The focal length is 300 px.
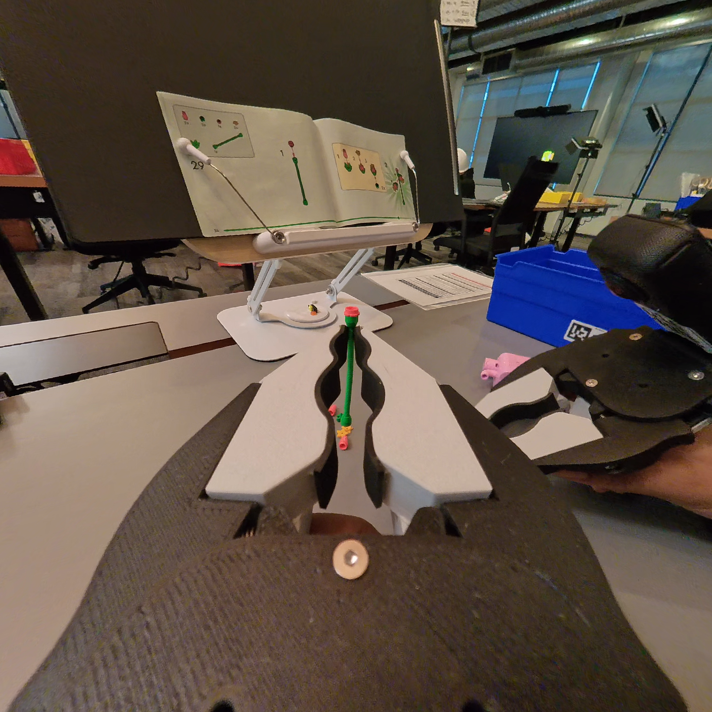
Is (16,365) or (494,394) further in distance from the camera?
(16,365)

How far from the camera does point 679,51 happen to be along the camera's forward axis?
14.985 feet

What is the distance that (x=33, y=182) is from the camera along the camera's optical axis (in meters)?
1.020

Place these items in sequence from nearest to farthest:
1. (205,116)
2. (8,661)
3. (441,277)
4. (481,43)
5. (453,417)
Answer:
1. (453,417)
2. (8,661)
3. (205,116)
4. (441,277)
5. (481,43)

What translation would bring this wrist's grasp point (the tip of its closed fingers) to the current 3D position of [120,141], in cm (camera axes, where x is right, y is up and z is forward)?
(-16.2, 13.3, 5.2)

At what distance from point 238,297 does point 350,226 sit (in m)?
0.266

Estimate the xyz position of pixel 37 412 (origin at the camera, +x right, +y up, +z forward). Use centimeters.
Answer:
(-27.2, -4.8, 25.5)

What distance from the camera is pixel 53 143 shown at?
0.186 m

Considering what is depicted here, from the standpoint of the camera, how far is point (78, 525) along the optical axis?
181mm

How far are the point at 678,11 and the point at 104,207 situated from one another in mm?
7299

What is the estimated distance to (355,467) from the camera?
0.231 metres

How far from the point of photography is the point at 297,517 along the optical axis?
71 mm

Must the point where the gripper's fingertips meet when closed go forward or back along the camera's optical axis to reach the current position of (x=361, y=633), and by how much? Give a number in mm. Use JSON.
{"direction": "back", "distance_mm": 110}

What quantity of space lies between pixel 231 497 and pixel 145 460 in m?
0.212

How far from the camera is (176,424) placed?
256mm

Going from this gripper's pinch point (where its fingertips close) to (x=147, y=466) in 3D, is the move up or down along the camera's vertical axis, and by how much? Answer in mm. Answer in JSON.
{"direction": "down", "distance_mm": 95}

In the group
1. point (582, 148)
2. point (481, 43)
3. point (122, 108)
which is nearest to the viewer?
point (122, 108)

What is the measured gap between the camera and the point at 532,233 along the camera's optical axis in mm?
3792

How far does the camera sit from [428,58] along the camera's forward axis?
389 millimetres

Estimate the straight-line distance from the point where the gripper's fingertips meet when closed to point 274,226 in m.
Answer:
0.173

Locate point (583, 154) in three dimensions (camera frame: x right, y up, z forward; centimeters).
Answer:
(224.7, 199.4, 295.5)

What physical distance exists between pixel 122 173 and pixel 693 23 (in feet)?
23.542

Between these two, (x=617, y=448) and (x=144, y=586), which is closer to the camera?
(x=144, y=586)

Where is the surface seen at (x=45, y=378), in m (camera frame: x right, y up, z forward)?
(-0.306, -0.022, 0.294)

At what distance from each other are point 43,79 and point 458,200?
1.452ft

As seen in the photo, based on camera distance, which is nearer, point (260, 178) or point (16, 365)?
point (260, 178)

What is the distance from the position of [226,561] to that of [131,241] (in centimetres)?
24.4
